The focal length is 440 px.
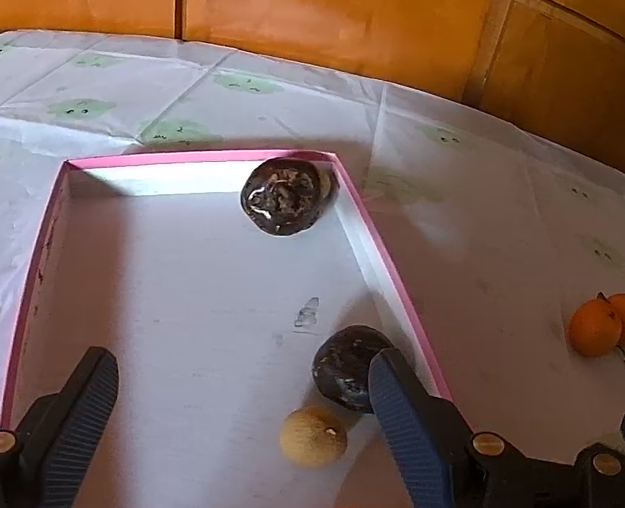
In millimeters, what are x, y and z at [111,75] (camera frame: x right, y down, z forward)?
(-205, -188, 399)

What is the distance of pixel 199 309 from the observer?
22.6 cm

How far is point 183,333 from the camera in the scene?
214 mm

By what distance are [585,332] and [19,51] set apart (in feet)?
2.165

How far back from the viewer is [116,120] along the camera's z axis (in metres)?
0.338

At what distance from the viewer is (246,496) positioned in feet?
0.539

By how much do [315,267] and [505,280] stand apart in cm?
14.2

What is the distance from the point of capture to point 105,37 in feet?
1.574

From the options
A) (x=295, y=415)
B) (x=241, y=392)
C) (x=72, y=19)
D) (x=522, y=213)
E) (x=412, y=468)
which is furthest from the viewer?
(x=72, y=19)

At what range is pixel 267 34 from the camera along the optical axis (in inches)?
19.42

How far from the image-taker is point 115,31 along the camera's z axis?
510mm

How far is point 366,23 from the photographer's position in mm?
465

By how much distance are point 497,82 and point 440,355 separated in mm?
391

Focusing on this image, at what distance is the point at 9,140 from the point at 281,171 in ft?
0.805

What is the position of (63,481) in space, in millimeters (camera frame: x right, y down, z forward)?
(-46, 46, 68)

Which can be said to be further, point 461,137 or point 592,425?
point 461,137

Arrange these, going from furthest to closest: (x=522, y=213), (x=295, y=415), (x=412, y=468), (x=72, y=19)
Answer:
(x=72, y=19)
(x=522, y=213)
(x=295, y=415)
(x=412, y=468)

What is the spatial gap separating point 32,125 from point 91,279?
0.664ft

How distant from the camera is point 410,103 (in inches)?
18.05

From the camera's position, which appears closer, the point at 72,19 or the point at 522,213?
the point at 522,213

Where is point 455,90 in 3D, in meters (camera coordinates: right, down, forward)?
(0.182, -0.197, 0.501)

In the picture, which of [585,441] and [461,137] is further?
[461,137]

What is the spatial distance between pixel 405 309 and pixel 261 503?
11.5 cm
